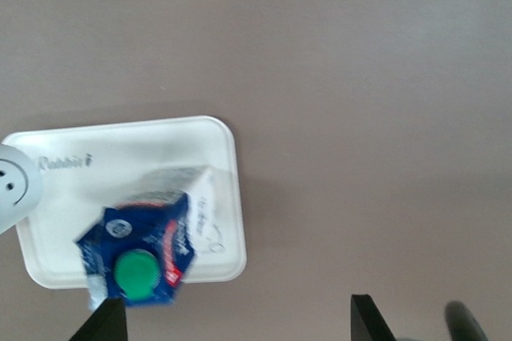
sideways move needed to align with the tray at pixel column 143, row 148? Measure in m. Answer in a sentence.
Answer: With respect to the gripper tips, the lateral displacement of the tray at pixel column 143, row 148 is 0.139 m to the left.
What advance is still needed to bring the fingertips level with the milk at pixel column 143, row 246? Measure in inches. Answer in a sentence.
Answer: The along-axis distance from the fingertips to the milk at pixel column 143, row 246 works out to 5.6 in.
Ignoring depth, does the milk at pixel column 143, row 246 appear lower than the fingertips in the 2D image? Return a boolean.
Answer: False.
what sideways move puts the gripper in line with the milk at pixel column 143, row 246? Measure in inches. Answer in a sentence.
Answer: Lining my fingers up with the milk at pixel column 143, row 246 takes a sideways move of 3.3 in to the left.
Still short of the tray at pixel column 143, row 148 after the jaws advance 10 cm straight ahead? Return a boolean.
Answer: true
